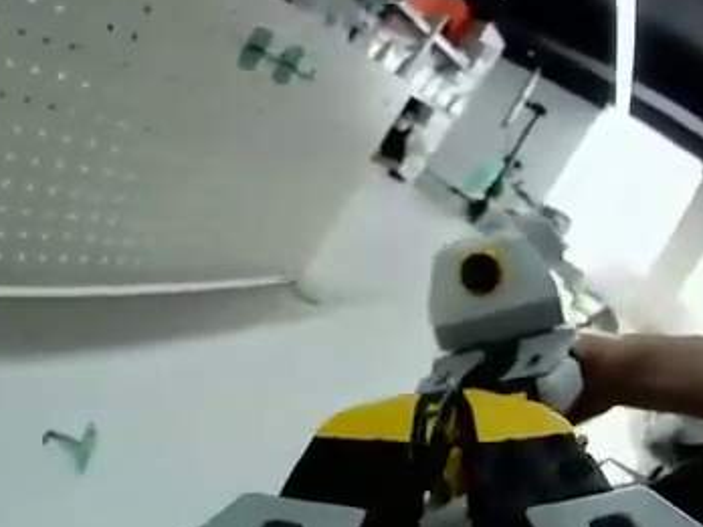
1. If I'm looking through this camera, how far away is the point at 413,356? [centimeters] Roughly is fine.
~70 centimeters
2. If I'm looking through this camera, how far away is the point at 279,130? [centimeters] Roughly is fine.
~49 centimeters
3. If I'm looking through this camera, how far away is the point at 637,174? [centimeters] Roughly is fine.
~436 centimeters
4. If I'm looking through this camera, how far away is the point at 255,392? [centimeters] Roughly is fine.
~46 centimeters
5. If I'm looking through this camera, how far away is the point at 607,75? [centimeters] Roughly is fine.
~404 centimeters
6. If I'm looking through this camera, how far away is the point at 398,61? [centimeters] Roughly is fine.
~349 centimeters
